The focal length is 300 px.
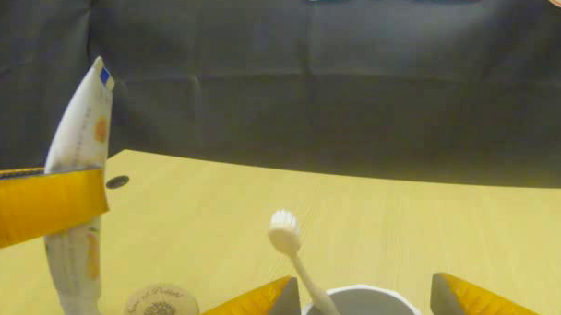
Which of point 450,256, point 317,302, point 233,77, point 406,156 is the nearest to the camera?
point 317,302

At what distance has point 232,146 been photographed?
2.547 ft

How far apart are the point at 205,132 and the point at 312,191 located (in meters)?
0.42

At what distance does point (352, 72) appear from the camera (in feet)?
1.85

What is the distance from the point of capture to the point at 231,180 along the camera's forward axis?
556 mm

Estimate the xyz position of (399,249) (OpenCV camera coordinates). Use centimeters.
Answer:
(14.7, 13.6, 34.3)

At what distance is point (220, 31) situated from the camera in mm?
660

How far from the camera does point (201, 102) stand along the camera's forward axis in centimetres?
75.9

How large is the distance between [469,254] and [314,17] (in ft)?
1.86

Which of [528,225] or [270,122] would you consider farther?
[270,122]

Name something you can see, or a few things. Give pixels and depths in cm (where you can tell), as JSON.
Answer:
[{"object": "toothpaste tube", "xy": [83, 139]}, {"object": "toothbrush", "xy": [309, 286]}, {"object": "wooden table", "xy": [512, 259], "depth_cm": 27.3}, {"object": "round cork coaster", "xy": [161, 305], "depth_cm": 29.3}]

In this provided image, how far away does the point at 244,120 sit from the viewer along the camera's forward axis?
724 mm

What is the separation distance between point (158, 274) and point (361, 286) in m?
0.27

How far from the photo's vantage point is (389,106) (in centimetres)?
56.0

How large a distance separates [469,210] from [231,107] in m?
0.58

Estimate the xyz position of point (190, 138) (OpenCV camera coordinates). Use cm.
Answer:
(-26.2, -5.9, 82.8)

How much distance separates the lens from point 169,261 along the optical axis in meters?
0.36

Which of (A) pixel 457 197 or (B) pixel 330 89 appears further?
(B) pixel 330 89
